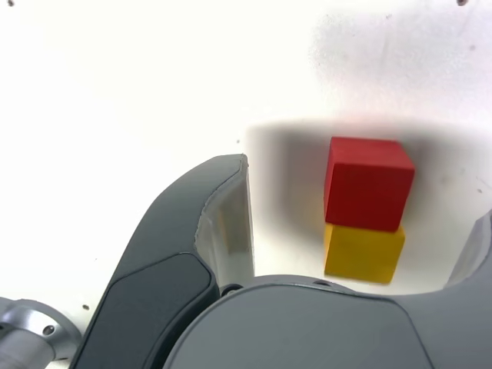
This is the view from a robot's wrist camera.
narrower than 3 centimeters, the yellow cube at (x=361, y=254)?
no
Pick the farther one: the red cube at (x=370, y=172) or the yellow cube at (x=361, y=254).
the yellow cube
